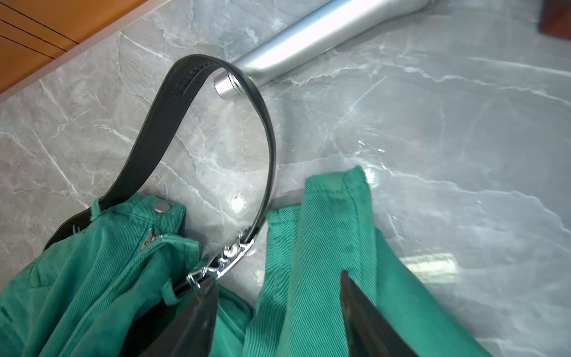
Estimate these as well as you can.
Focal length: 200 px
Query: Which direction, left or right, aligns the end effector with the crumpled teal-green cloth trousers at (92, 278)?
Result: left
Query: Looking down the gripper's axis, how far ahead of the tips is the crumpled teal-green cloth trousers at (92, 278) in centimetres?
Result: 6.1
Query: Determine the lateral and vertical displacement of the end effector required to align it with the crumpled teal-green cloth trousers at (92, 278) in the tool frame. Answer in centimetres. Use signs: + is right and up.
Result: [-17.4, -7.5]
